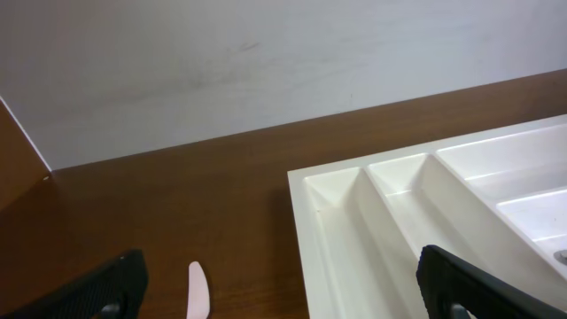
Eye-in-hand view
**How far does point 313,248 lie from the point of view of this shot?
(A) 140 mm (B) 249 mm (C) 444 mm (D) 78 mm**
B

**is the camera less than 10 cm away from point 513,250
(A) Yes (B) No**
B

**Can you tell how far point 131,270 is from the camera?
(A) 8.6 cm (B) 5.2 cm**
A

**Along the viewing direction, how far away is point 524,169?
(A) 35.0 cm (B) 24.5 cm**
A

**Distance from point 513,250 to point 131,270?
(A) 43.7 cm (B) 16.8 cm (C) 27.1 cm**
C

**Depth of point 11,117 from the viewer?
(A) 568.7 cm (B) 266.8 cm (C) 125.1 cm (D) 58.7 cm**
D

